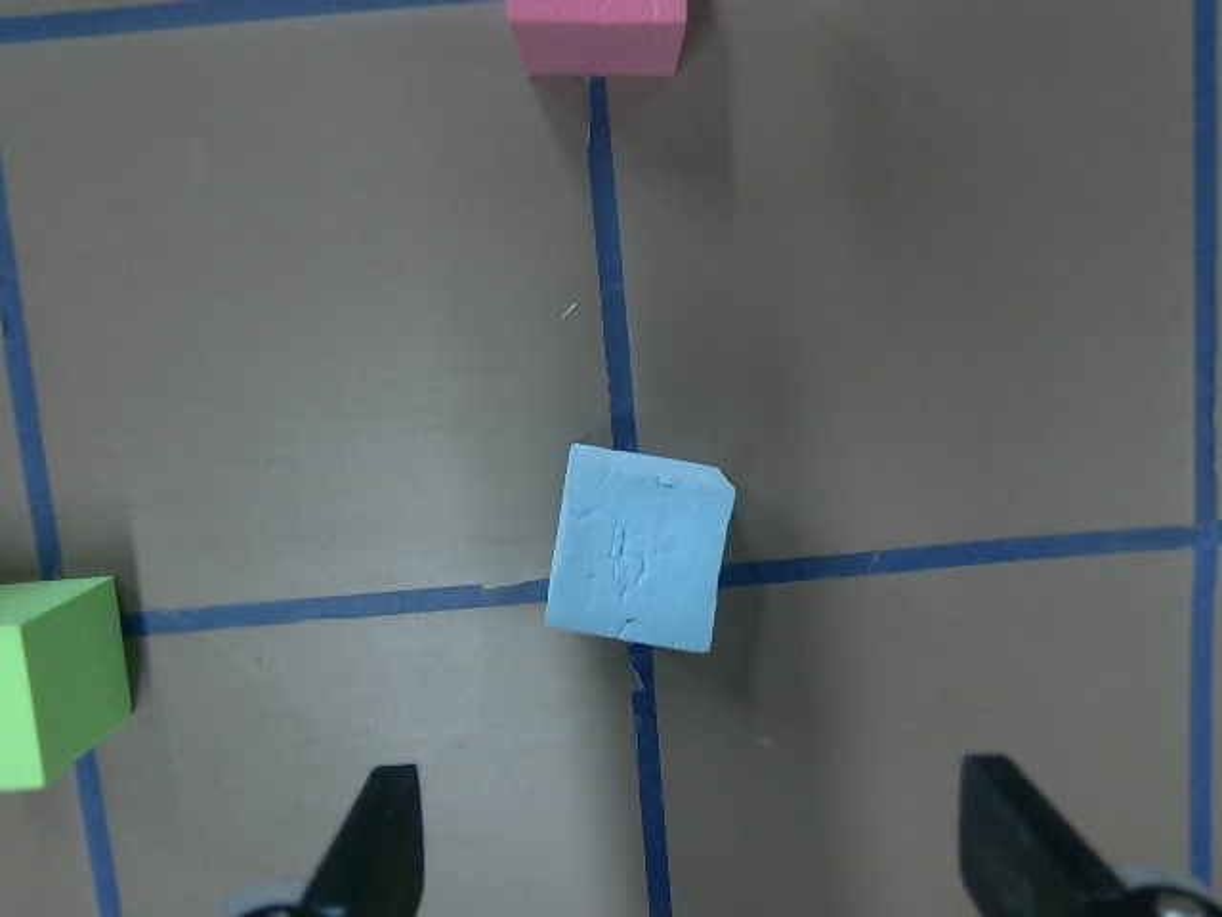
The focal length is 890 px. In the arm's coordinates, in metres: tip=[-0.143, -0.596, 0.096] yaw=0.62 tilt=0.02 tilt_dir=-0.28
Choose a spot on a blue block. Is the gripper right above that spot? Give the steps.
Blue block: at (642, 516)
Going straight down, the gripper lands at: (649, 574)
Gap right in the picture ~ -0.002 m
Gap up in the picture ~ 0.020 m
Picture right, in the arm's axes = (cos(yaw), sin(yaw)) = (cos(0.62), sin(0.62)) = (0.814, 0.581)
Picture up, in the arm's axes = (-sin(yaw), cos(yaw)) = (-0.581, 0.814)
Move = gap right * picture right + gap up * picture up = -0.002 * (0.814, 0.581) + 0.020 * (-0.581, 0.814) = (-0.013, 0.015) m
Target = tip + move = (-0.143, -0.596) + (-0.013, 0.015) = (-0.156, -0.581) m
Distance to move = sqrt((-0.013)**2 + 0.015**2) = 0.01985 m
Lined up (within 0.02 m)? 0.01985 < 0.02, so yes
